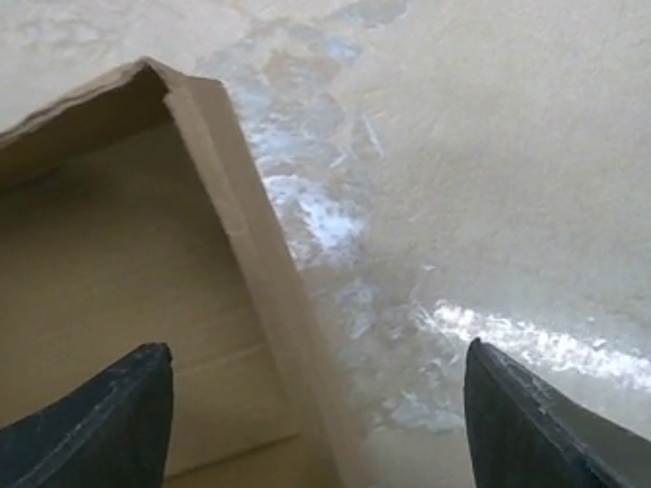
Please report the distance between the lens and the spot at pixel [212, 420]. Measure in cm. 21.7 centimeters or so.
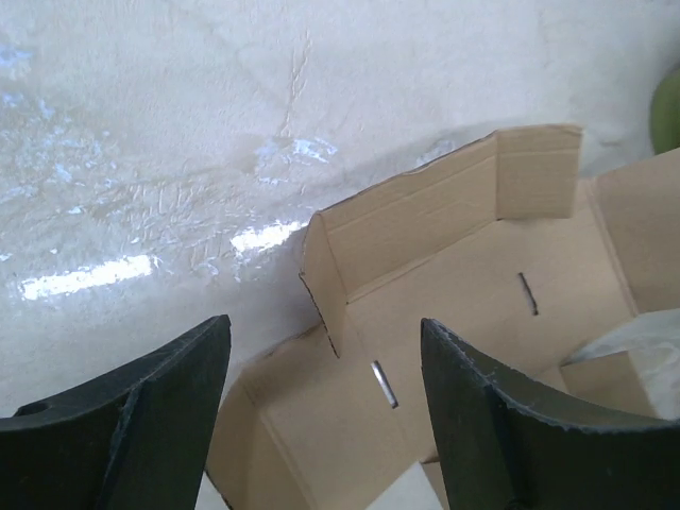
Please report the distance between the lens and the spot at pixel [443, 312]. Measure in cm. 24.4 centimeters or so.
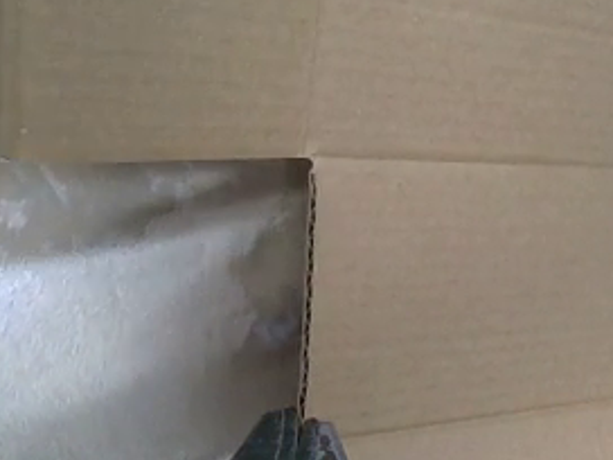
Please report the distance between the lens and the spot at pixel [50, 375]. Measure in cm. 17.0 centimeters or so.
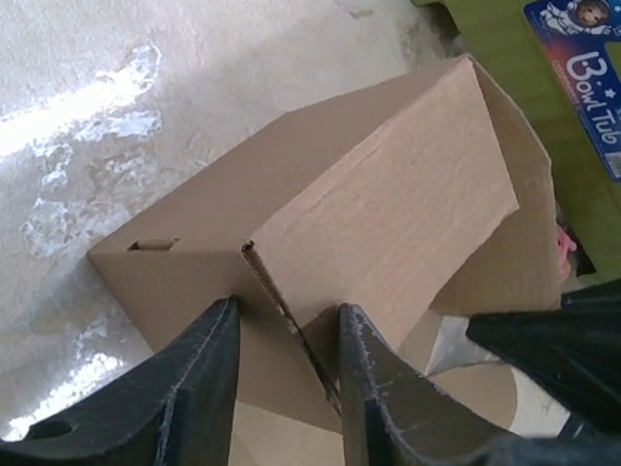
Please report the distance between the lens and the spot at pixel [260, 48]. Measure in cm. 25.7 centimeters or so.
